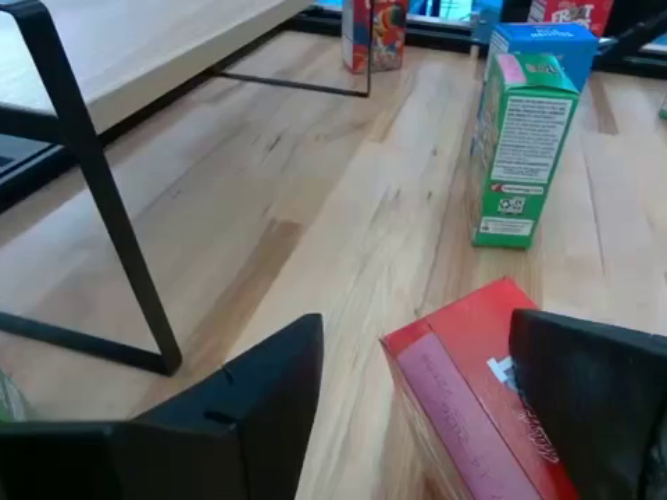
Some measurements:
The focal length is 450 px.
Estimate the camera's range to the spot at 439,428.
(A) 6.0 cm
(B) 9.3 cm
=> (B)
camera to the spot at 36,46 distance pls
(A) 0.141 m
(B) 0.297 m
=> (A)
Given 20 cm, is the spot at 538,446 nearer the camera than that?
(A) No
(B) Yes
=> (B)
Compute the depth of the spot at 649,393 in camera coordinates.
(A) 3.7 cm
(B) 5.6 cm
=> (B)
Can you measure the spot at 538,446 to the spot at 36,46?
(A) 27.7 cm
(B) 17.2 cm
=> (B)
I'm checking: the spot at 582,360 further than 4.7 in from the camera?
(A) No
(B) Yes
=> (A)
